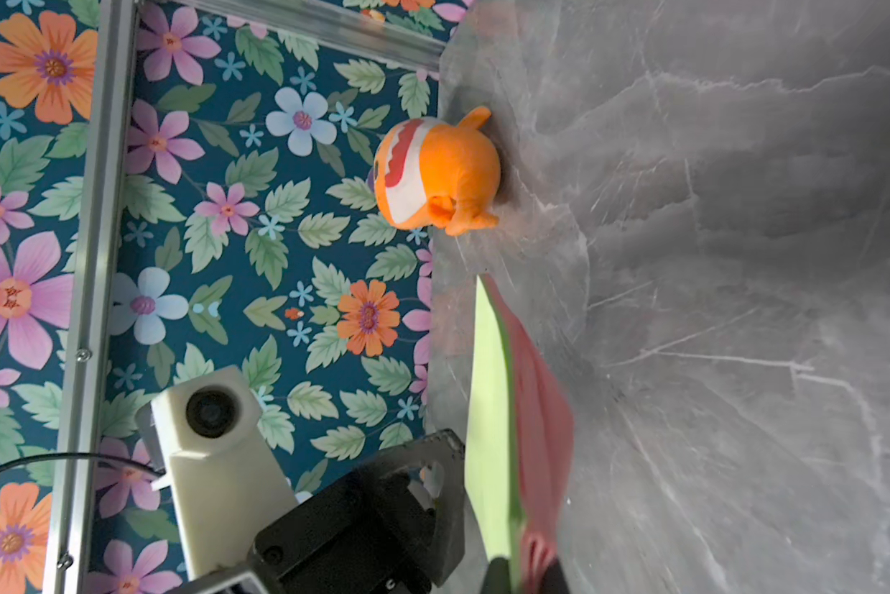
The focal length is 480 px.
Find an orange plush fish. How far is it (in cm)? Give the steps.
Pixel: (434, 175)
Opposite edges: (424, 117), (445, 230)
Size in pixels = √((445 - 424)² + (230 - 117)²) = 115 px
True size ≈ 11.3 cm
Depth = focal length × true size / size in pixels = 480 × 11.3 / 115 = 47.2 cm
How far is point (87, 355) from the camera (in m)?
0.555
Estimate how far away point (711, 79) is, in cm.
24.2
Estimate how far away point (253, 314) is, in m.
0.647
